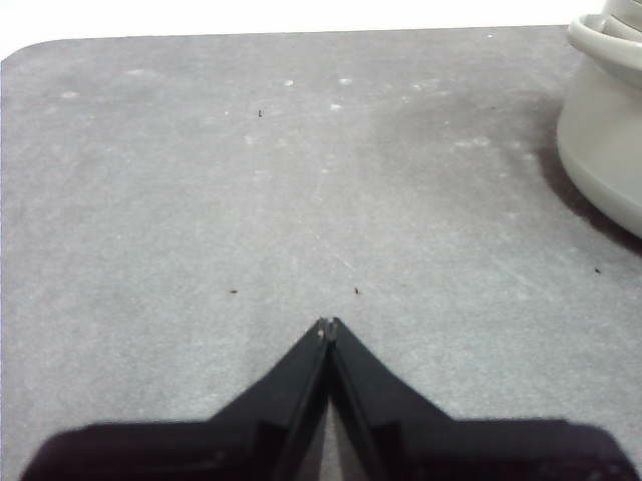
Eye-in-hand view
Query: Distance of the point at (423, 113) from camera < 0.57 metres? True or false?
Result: True
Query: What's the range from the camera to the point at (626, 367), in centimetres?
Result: 22.3
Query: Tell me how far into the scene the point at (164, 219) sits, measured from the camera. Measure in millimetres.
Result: 319
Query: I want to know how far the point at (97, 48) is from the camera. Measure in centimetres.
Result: 62.5
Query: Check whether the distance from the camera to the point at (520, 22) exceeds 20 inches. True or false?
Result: True
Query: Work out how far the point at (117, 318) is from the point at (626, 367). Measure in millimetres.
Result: 263
